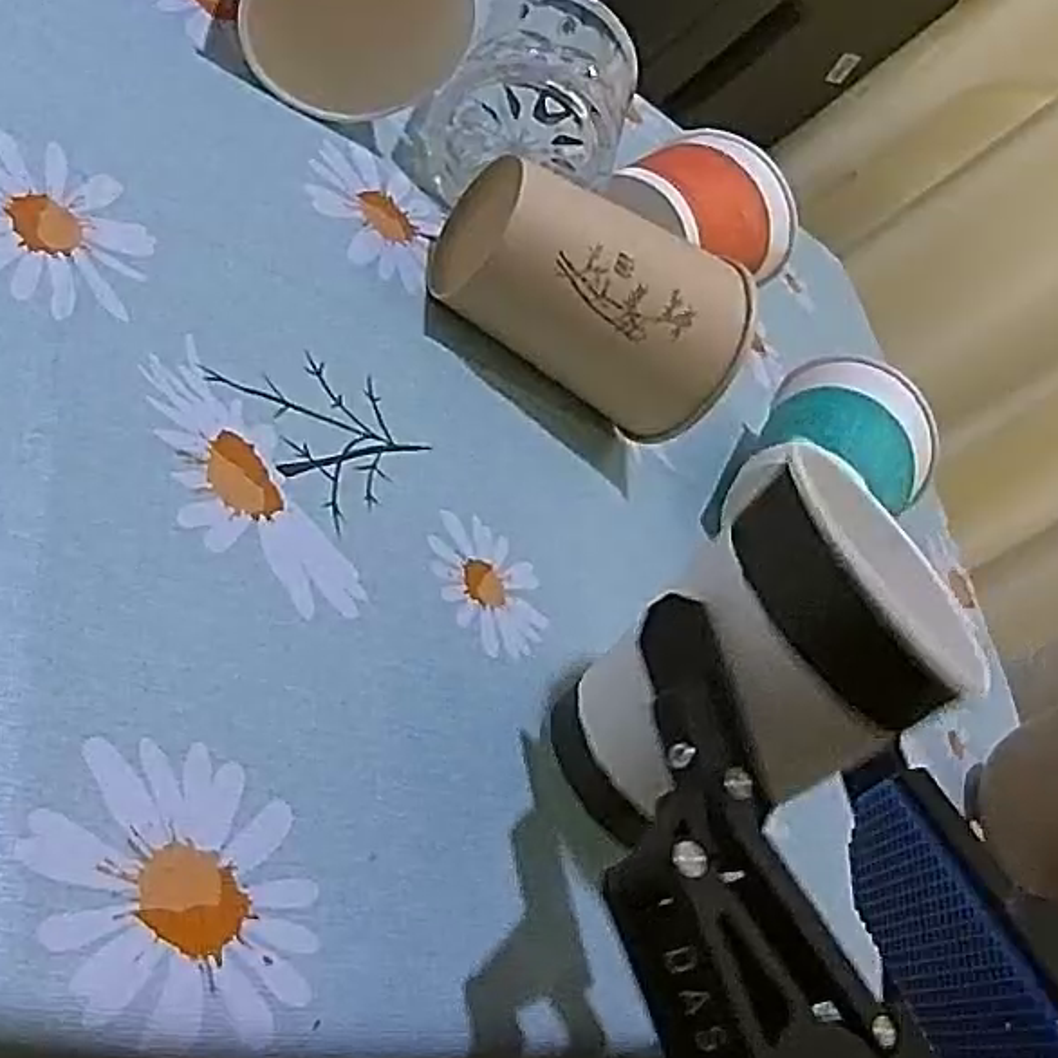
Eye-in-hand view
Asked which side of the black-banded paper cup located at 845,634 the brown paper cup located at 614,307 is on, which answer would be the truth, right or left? Left
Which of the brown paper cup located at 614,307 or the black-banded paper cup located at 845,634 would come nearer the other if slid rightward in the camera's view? The brown paper cup
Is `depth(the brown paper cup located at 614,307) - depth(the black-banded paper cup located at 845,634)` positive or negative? Positive
